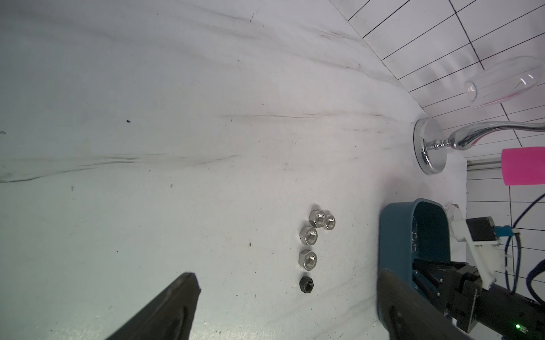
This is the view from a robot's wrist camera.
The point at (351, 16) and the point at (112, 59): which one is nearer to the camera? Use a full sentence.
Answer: Depth-wise, of the point at (351, 16) and the point at (112, 59), the nearer is the point at (112, 59).
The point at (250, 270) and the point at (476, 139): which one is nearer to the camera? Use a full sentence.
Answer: Depth-wise, of the point at (250, 270) and the point at (476, 139), the nearer is the point at (250, 270).
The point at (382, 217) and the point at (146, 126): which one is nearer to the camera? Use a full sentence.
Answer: Depth-wise, of the point at (382, 217) and the point at (146, 126), the nearer is the point at (146, 126).
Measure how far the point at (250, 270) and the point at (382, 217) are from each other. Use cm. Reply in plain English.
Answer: Straight-line distance, the point at (250, 270) to the point at (382, 217): 28.8 centimetres.
